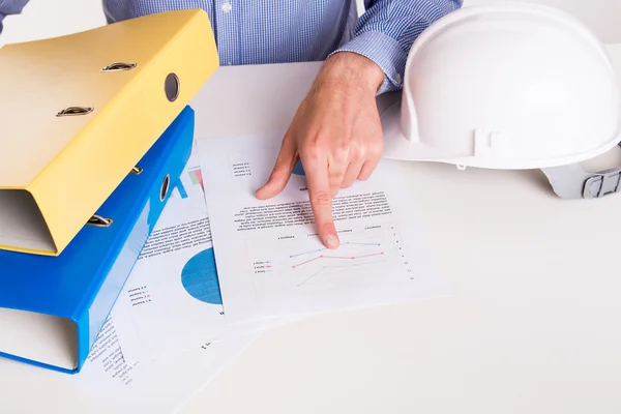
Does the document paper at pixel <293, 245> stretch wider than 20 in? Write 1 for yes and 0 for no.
0
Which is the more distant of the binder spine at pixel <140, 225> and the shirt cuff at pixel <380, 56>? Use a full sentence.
When the binder spine at pixel <140, 225> and the shirt cuff at pixel <380, 56> are compared by camera distance, the farther is the shirt cuff.
